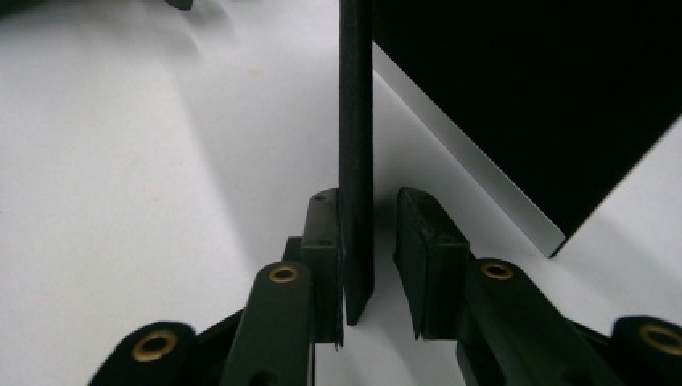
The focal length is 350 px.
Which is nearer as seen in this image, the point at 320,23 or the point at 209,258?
the point at 209,258

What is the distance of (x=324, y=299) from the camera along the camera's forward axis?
2.97 inches

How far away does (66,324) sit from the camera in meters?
0.143

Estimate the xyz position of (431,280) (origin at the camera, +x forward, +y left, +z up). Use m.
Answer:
(0.075, -0.020, -0.019)

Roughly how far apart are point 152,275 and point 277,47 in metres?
0.156

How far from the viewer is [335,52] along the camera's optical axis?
0.218 m

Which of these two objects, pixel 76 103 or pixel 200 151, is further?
pixel 76 103

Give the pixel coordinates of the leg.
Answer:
(356, 121)

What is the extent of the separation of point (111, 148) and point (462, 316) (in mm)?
200

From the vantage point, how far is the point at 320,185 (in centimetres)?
16.8

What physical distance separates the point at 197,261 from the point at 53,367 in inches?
2.52

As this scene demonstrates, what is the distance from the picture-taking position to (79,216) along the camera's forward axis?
0.171 metres

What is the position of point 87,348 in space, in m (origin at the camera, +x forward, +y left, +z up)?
(0.138, 0.100, -0.062)

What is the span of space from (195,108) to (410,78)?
12.3 cm

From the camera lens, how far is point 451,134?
166 mm

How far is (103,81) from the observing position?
22.4 cm

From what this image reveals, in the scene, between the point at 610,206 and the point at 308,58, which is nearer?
the point at 610,206

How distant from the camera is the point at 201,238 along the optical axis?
6.24 inches

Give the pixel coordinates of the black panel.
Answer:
[521,97]
